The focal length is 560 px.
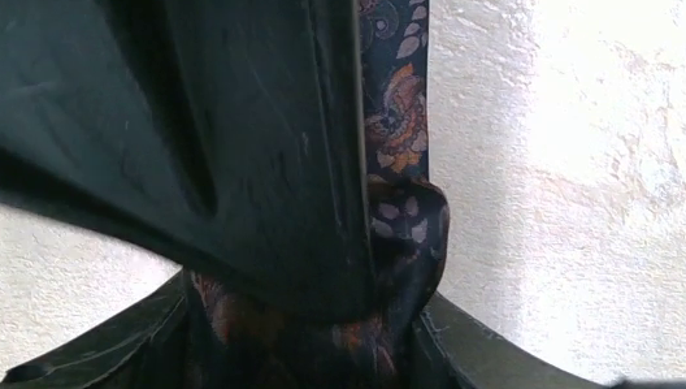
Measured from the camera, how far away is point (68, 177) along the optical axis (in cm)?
7.4

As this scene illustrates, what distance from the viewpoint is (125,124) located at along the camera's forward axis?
0.07m

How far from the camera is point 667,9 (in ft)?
0.48

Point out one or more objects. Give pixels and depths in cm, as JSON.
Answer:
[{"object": "dark brown-maroon paisley fabric necktie", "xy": [399, 100], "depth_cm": 10.3}]

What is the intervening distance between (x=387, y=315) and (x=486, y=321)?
0.230ft

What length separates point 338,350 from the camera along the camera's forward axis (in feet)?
0.31

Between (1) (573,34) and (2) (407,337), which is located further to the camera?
(1) (573,34)

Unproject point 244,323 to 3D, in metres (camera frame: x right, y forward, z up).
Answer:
(-0.016, 0.094, -0.021)

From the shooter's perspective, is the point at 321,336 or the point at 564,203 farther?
the point at 564,203

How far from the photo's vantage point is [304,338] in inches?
3.70

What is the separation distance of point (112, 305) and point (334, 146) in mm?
114

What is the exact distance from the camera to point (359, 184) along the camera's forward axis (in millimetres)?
78

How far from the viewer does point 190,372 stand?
101mm

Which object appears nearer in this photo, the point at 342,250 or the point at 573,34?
the point at 342,250

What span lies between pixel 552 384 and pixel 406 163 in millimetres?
49

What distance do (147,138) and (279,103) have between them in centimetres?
1.8

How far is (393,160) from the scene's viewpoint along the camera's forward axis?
4.11 inches

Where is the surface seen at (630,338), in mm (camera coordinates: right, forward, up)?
(80, 157, -40)
